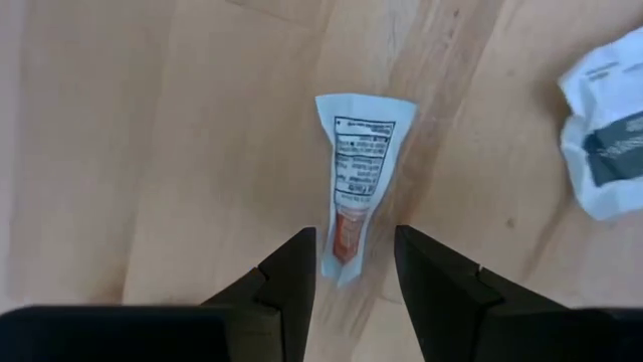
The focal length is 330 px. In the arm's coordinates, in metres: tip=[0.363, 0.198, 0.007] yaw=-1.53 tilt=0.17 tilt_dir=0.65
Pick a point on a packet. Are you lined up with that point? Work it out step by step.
Packet: pixel (601, 84)
Where the gripper would land: (353, 234)
Error right in the image ≈ 0.068 m
Error up in the image ≈ 0.049 m
Image right, in the arm's axes = (cos(yaw), sin(yaw)) = (cos(-1.53), sin(-1.53)) = (0.041, -0.999)
Image up, in the arm's axes = (-sin(yaw), cos(yaw)) = (0.999, 0.041)
Move = error right × image right + error up × image up = 0.068 × (0.041, -0.999) + 0.049 × (0.999, 0.041) = (0.052, -0.066) m
New position = tip + move = (0.363, 0.198) + (0.052, -0.066) = (0.415, 0.132) m
Distance to move = √(0.052² + (-0.066)²) = 0.084 m
Lined up (within 0.02 m)? 0.084 ≥ 0.02, so no
